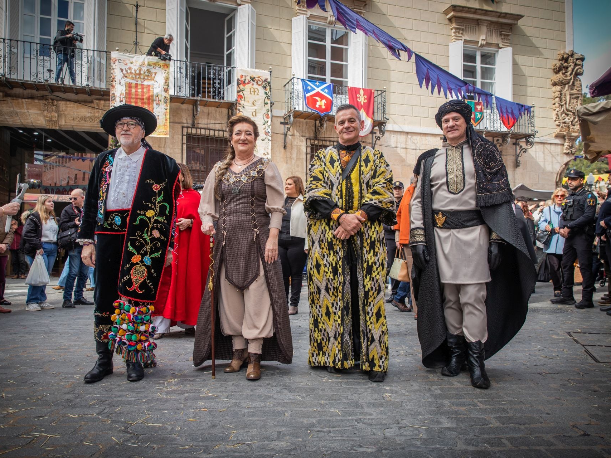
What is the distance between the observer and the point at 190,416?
9.35 ft

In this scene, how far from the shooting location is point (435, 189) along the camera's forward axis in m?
3.93

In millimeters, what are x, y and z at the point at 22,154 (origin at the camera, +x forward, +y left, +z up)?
(16383, 9801, 2592)

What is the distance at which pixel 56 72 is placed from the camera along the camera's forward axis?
12546 millimetres

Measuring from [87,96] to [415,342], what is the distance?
39.1ft

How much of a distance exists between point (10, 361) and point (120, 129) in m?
2.31

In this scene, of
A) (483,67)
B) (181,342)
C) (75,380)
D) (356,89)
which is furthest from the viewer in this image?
(483,67)

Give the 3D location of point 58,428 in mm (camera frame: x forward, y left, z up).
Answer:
(2652, 1380, -1118)

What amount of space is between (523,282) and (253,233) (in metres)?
2.22

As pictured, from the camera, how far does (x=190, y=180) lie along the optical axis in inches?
223

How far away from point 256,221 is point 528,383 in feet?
7.97

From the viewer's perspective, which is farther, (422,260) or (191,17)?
(191,17)

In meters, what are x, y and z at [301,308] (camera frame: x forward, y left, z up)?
(7.65, 0.06, -1.28)

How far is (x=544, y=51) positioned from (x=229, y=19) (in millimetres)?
11289

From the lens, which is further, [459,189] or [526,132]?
[526,132]

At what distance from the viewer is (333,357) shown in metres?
3.77

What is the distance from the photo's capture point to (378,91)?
15.4 m

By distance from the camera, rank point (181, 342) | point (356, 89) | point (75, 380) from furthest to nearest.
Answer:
point (356, 89) → point (181, 342) → point (75, 380)

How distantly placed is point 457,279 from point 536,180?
15549 mm

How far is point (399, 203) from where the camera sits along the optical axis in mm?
8520

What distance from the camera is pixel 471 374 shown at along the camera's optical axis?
11.7 ft

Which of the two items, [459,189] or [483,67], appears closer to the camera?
[459,189]

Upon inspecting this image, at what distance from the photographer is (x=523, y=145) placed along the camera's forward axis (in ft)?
56.4
